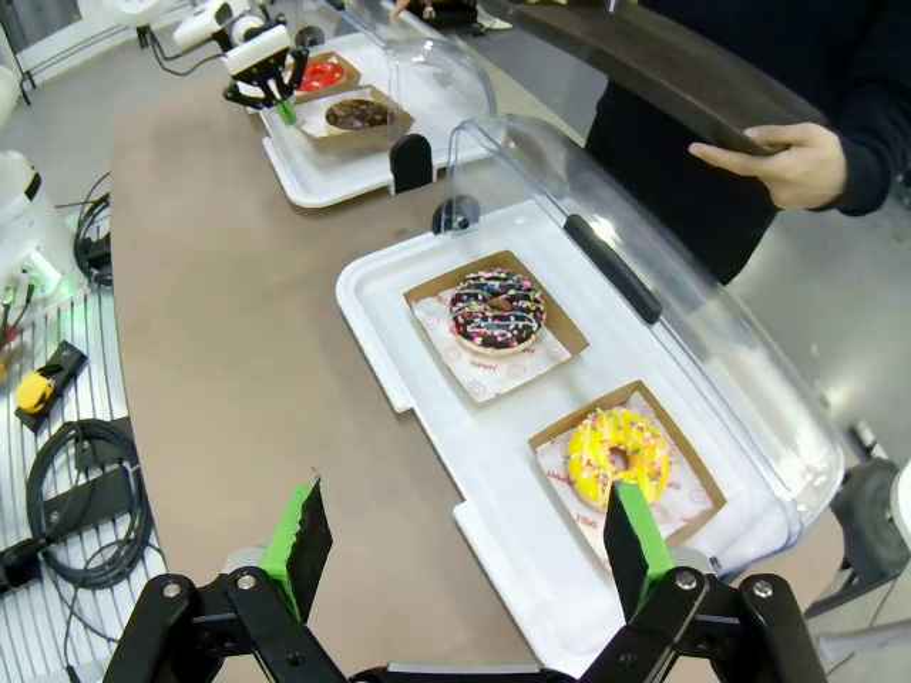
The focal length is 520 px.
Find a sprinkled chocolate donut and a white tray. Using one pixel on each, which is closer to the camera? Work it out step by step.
Sprinkled chocolate donut: at (498, 313), depth ≈ 48.7 cm
White tray: at (558, 594), depth ≈ 38.4 cm
Depths: 38.4 < 48.7
Closer to the camera: white tray
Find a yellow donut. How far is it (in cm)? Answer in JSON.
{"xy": [618, 433], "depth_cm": 42.8}
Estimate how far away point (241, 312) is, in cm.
52.7
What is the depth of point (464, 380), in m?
0.48
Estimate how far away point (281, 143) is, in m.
0.66
